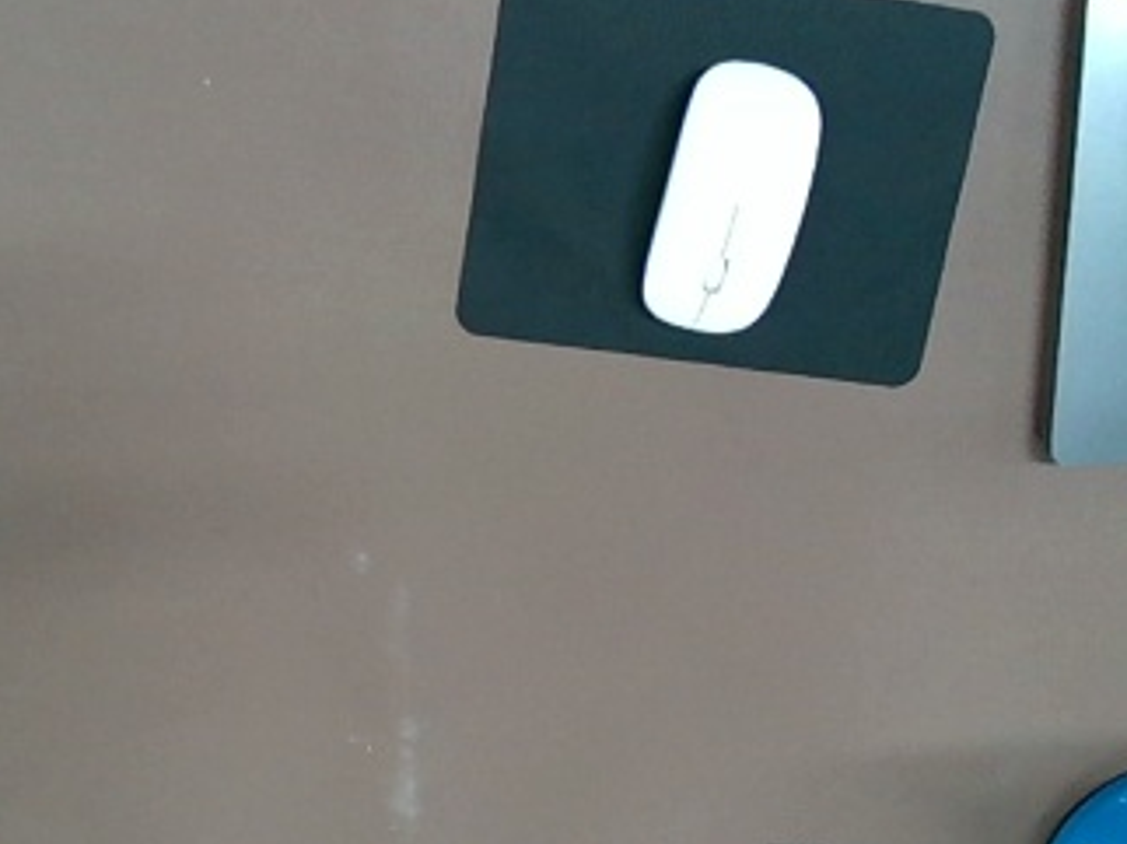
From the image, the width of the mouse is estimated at 2.3 in.
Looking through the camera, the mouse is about 21.7 in away.
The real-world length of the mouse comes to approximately 4.4 in.
